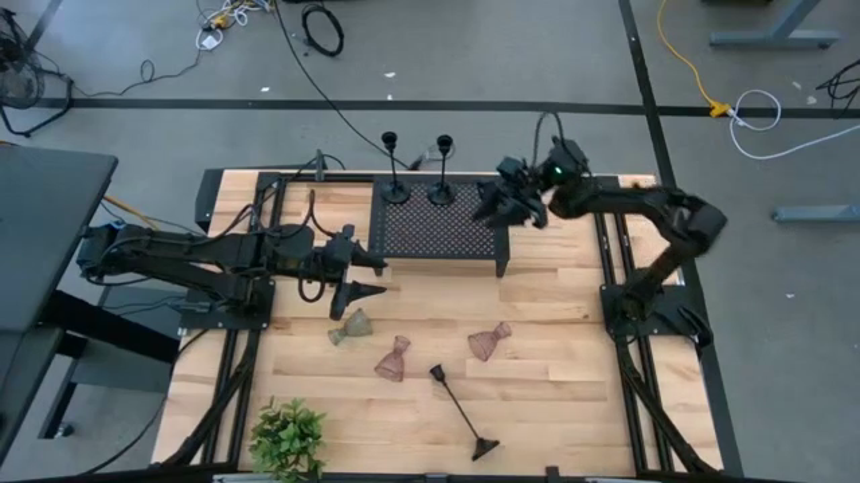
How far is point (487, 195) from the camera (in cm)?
86.5
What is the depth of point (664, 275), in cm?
82.1
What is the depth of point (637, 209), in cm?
73.7
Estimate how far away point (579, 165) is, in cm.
79.7
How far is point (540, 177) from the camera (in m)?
0.855
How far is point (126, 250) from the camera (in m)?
0.684
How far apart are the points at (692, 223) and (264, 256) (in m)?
0.706
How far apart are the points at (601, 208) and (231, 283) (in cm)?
75.8
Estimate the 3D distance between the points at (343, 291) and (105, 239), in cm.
41.2
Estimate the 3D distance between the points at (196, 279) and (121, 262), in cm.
15.4
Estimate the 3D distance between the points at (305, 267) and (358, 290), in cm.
10.1
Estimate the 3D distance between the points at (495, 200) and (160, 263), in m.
0.654
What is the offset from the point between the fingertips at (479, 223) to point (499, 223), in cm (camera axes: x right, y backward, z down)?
3.7, 1.3, 0.1
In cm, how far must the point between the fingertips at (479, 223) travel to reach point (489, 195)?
6.8
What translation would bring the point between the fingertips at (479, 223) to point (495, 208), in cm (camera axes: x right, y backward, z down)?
3.9, -4.7, -3.2
